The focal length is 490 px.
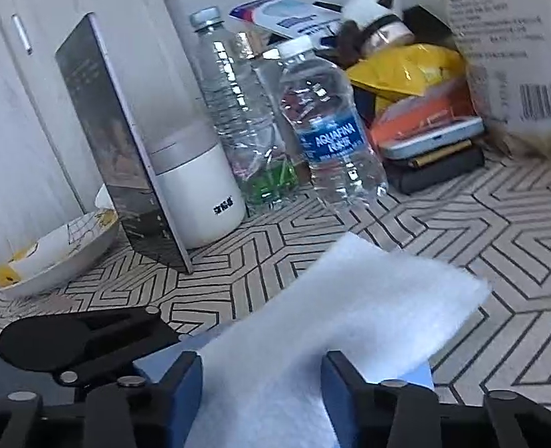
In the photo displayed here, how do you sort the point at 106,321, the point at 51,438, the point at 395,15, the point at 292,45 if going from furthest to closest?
the point at 395,15 → the point at 292,45 → the point at 106,321 → the point at 51,438

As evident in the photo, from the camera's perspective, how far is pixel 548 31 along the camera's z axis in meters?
0.318

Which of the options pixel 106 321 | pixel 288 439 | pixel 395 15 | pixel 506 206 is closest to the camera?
pixel 288 439

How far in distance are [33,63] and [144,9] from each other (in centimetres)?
24.6

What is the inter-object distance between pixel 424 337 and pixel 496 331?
7.2cm

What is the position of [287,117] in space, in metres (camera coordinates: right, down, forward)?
(0.010, -0.086, 0.397)

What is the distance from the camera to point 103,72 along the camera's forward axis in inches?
13.92

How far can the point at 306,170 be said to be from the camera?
0.509 meters

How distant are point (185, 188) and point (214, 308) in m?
0.125

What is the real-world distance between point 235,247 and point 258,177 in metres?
0.083

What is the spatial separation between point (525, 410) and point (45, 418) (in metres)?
0.089

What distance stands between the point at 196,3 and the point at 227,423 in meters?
0.867

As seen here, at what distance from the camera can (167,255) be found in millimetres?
424

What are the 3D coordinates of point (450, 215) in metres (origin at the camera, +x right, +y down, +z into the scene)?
(0.126, -0.007, 0.345)

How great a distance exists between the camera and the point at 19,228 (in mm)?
820

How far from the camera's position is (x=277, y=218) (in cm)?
45.5

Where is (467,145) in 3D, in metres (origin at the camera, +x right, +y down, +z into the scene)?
(0.167, -0.070, 0.409)

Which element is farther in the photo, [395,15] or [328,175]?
[395,15]

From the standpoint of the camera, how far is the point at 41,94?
0.815 m

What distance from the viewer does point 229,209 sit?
1.498 feet

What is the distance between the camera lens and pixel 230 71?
17.41 inches

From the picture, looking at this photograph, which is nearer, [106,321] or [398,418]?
[398,418]

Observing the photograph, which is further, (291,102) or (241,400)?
(291,102)
